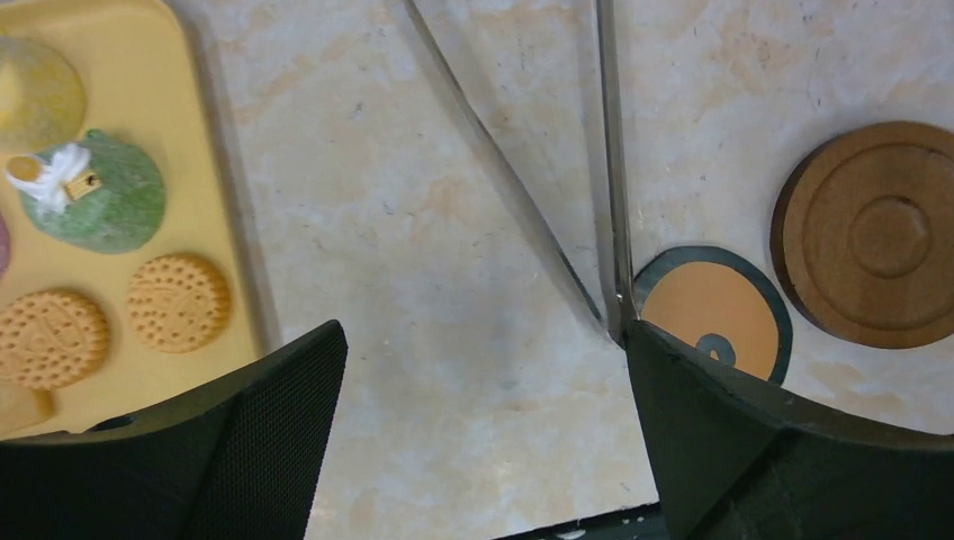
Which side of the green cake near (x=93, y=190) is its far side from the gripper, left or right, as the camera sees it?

Left.

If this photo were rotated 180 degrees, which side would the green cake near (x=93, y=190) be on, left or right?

Right.

